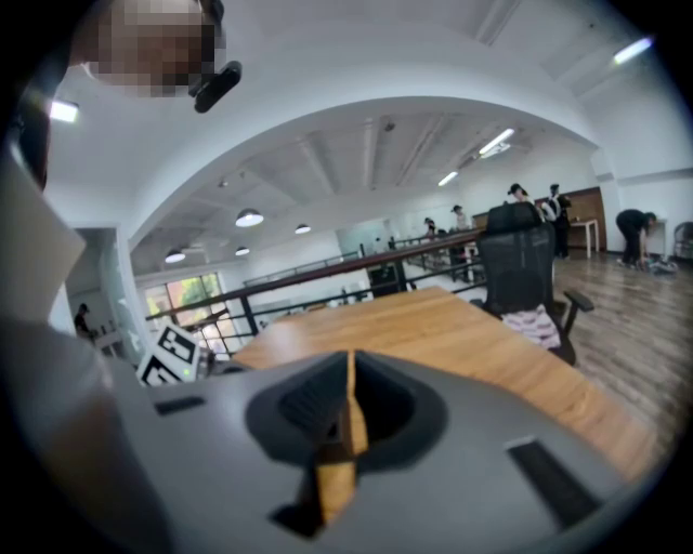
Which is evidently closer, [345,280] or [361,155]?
[361,155]

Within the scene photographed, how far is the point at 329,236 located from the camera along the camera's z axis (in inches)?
252.86

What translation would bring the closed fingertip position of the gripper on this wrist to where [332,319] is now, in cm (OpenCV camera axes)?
(-8.4, 17.9, 65.0)

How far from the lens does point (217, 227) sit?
17.102 ft

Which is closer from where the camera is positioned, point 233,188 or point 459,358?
point 459,358

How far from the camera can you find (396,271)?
1095 mm

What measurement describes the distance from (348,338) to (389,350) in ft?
0.559

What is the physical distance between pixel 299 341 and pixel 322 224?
6.092 meters

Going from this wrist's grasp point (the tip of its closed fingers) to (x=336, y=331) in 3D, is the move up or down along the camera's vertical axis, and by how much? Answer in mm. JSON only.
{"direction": "down", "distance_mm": 192}

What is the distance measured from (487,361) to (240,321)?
278.64 inches

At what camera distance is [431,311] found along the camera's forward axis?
605mm

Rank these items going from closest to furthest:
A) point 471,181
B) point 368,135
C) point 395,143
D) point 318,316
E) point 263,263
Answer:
point 318,316
point 368,135
point 395,143
point 471,181
point 263,263

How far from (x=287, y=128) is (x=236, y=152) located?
492 millimetres

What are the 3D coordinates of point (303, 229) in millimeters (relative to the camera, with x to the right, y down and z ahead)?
(-1813, -1556, 5877)

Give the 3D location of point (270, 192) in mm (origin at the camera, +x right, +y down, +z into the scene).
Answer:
(-2608, -2529, 4575)

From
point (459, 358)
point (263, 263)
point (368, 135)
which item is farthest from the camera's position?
point (263, 263)

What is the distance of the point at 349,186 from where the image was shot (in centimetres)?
594.4

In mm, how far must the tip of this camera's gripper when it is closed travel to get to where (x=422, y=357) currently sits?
370

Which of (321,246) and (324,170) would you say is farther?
(321,246)

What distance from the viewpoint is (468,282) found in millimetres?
2537

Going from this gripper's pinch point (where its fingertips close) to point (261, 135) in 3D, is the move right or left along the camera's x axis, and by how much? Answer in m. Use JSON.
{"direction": "left", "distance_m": 0.718}

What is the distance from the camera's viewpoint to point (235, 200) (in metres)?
4.257

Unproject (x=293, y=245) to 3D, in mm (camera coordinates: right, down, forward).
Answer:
(-2396, -1084, 6462)

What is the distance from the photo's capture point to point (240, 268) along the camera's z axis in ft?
20.931

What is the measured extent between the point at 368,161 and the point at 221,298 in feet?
16.082

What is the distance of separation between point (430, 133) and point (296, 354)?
15.901 feet

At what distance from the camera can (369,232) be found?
21.087 ft
